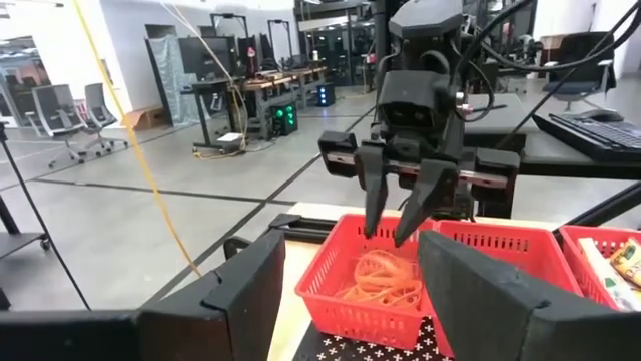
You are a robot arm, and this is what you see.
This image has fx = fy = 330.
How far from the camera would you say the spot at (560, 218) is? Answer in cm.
Looks like 208.5 cm.
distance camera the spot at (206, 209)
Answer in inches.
The camera is 114.3 in from the spot at (206, 209).
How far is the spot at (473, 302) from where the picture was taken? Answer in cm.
Looks like 7.5 cm.
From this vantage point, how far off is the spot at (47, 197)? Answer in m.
3.521 m from the camera.
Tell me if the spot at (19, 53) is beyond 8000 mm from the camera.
No.
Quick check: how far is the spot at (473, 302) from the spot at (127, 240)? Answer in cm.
Looks like 291.5 cm.
